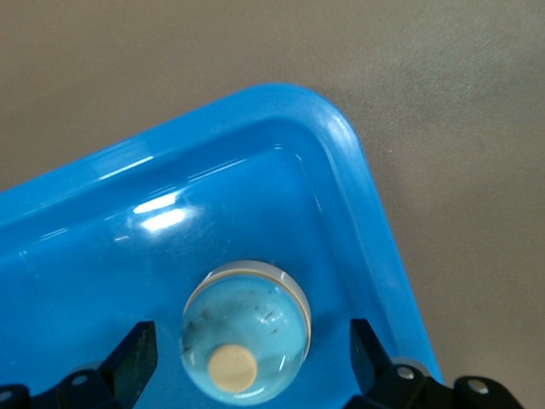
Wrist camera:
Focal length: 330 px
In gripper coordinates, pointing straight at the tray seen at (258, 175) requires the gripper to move up.
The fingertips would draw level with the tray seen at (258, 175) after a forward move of 6 mm.
